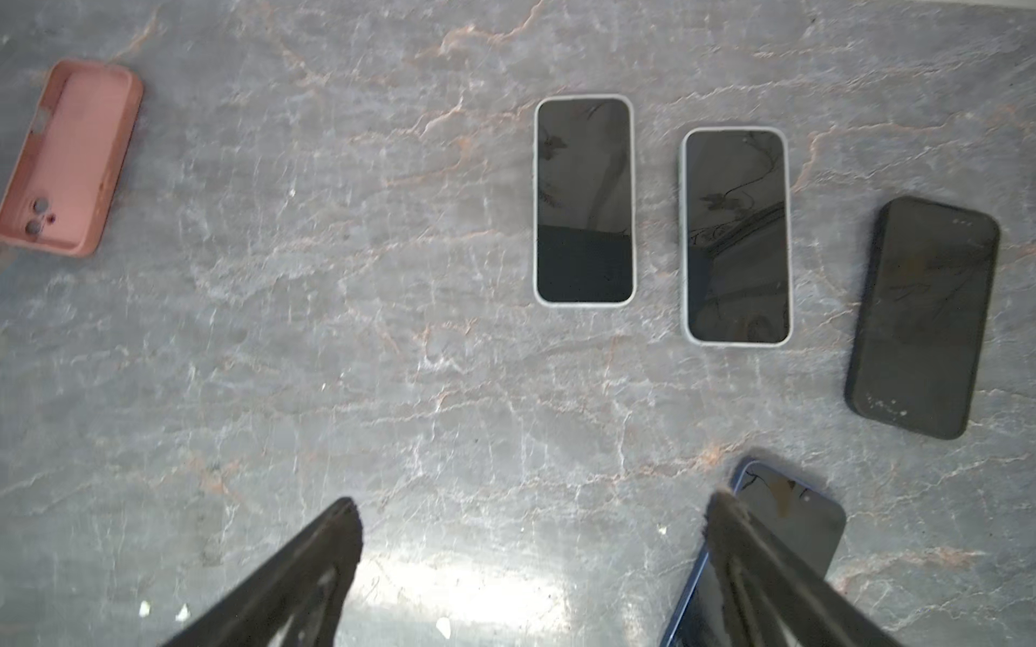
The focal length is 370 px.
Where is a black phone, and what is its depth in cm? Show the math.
Position in the image: (921, 317)
Edges: (902, 428), (943, 203)
Size in pixels = √((943 - 902)² + (428 - 203)²) = 229 px
Actual size ≈ 15.1 cm
Distance = focal length · actual size / size in pixels = 370 · 15.1 / 229 = 24.4 cm
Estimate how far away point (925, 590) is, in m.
0.243
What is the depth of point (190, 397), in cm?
27.9
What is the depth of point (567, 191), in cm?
27.3
